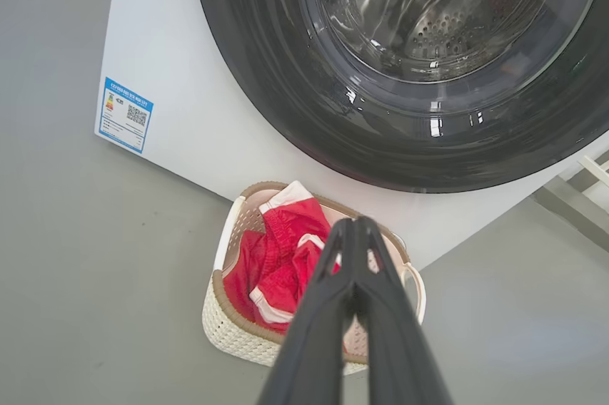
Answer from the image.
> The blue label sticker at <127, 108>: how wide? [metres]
0.070 m
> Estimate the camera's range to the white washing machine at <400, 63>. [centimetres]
43.9 cm
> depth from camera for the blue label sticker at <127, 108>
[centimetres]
48.2 cm
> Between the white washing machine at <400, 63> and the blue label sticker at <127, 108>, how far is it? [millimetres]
386 mm
